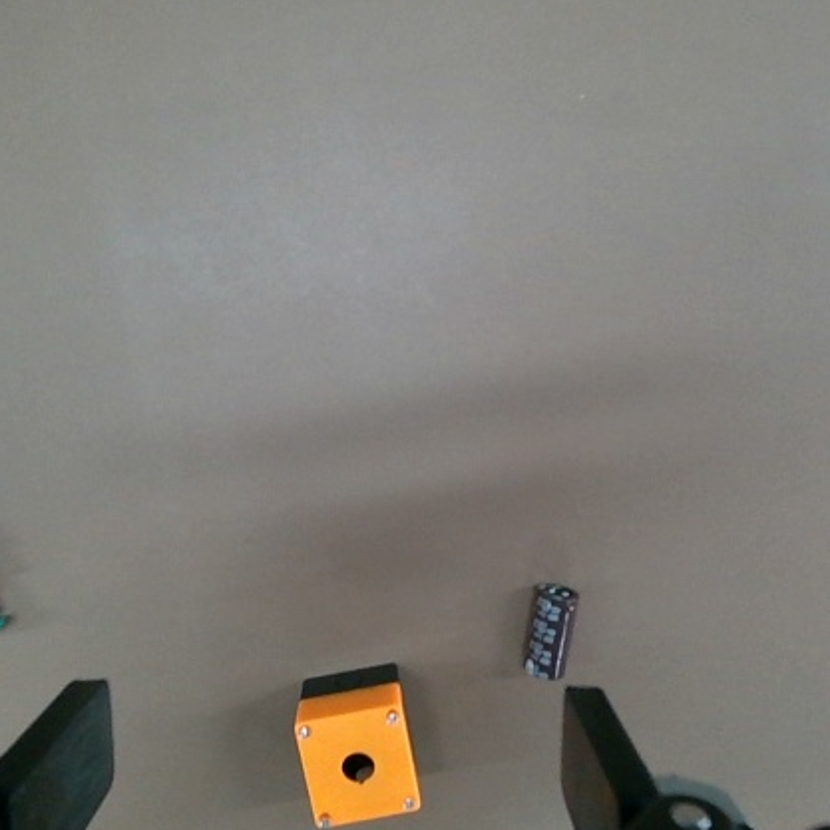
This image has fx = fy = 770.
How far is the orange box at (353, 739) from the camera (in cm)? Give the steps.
Real size ≈ 9.8 cm
Edges: (341, 673), (368, 820)
Size in pixels = sqrt((368 - 341)^2 + (820 - 673)^2) = 149 px
Depth = focal length * real size / size in pixels = 770 * 9.8 / 149 = 50.6 cm
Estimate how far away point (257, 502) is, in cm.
54.3
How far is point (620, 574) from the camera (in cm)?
56.2
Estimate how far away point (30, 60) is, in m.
0.493
